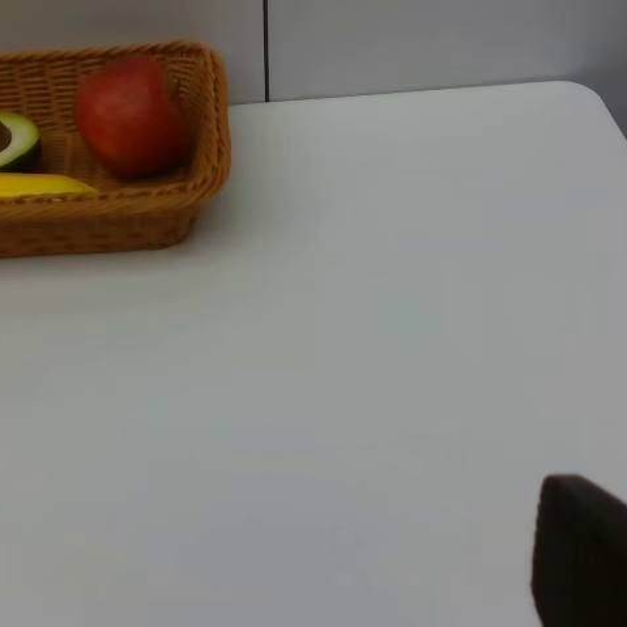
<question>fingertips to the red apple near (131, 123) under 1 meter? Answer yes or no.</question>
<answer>Yes</answer>
